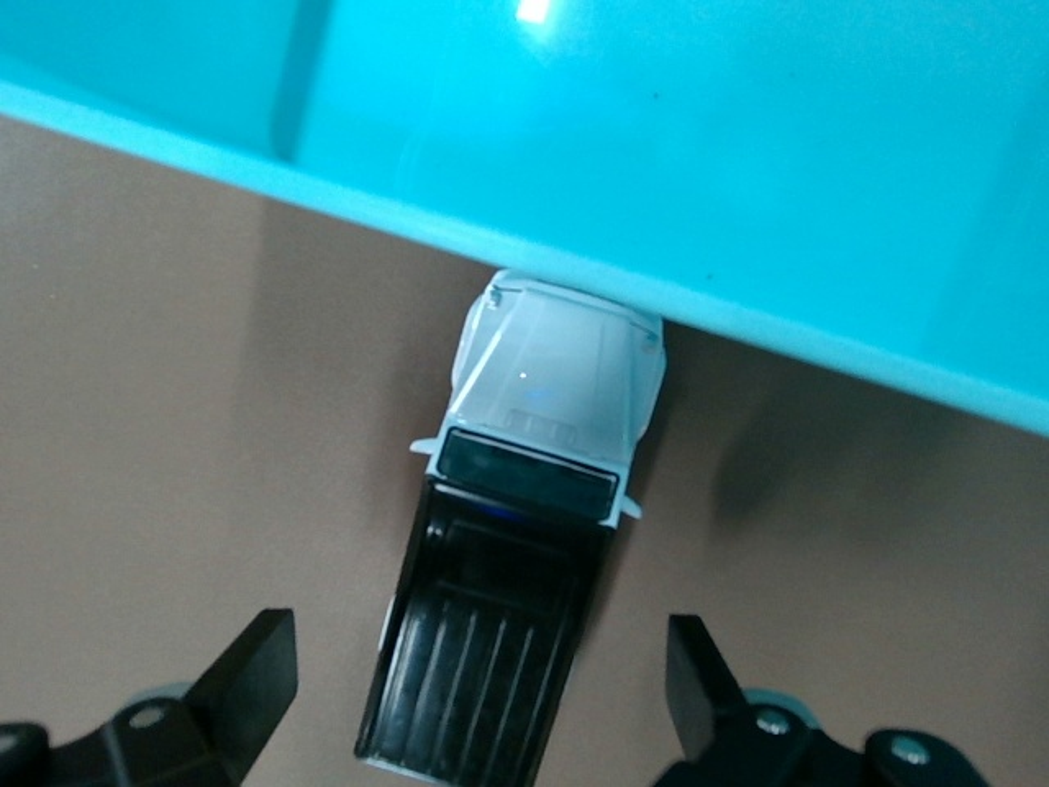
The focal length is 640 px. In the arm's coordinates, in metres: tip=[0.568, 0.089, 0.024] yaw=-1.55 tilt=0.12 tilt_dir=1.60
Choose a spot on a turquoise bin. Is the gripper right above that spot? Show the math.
Turquoise bin: at (803, 179)
Spot straight below the gripper: (486, 627)
Offset right in the picture ~ 0.084 m
Offset up in the picture ~ 0.115 m
Picture right, in the arm's axes = (cos(yaw), sin(yaw)) = (cos(-1.55), sin(-1.55)) = (0.021, -1.000)
Picture up, in the arm's axes = (-sin(yaw), cos(yaw)) = (1.000, 0.021)
Move = offset right * picture right + offset up * picture up = 0.084 * (0.021, -1.000) + 0.115 * (1.000, 0.021) = (0.117, -0.082) m
Goal = tip + move = (0.568, 0.089) + (0.117, -0.082) = (0.685, 0.007) m
Distance to move = sqrt(0.117**2 + (-0.082)**2) = 0.143 m
Lined up (within 0.02 m)? 0.143 >= 0.02, so no
